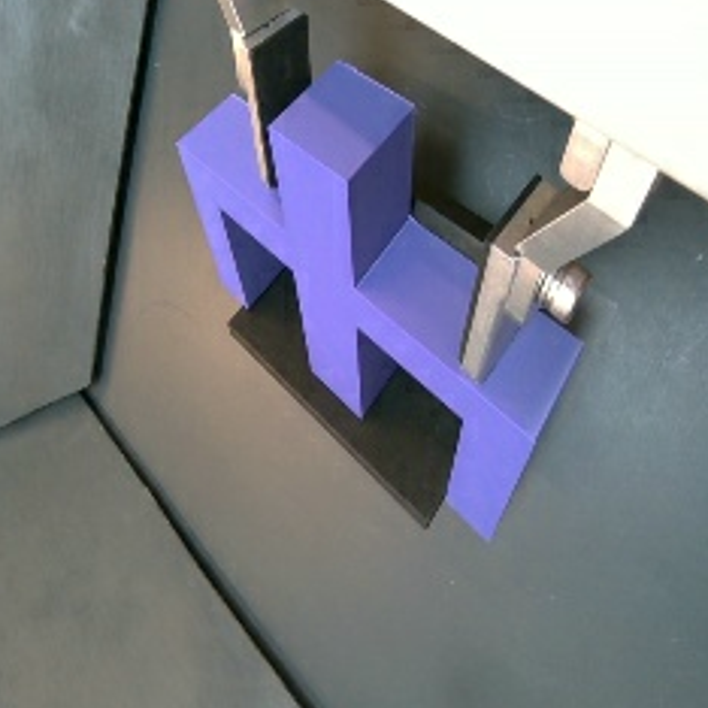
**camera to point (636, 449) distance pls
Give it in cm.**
17.7 cm

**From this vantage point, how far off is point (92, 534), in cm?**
33.4 cm

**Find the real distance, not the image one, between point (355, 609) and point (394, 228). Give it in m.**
0.171 m

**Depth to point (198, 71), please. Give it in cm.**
27.5 cm

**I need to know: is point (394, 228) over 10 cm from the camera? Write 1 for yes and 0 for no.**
1

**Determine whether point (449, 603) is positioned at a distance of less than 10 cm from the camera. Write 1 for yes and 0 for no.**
0

